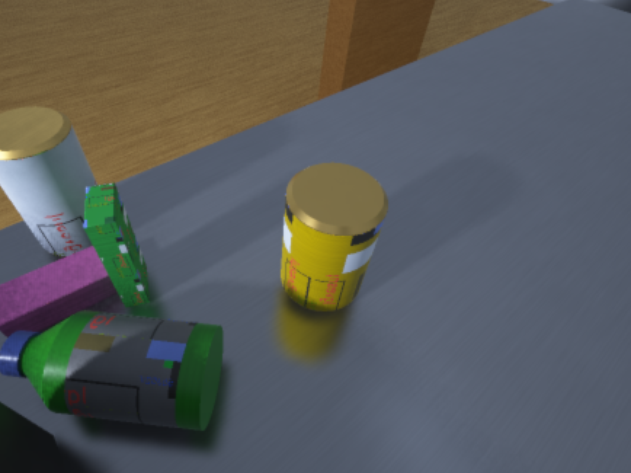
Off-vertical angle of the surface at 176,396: 46 deg
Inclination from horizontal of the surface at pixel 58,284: 0 deg
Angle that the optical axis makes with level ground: 49 deg
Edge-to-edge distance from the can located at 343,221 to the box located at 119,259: 11.6 centimetres
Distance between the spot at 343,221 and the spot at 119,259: 16.5 centimetres
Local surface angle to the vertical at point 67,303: 1 deg
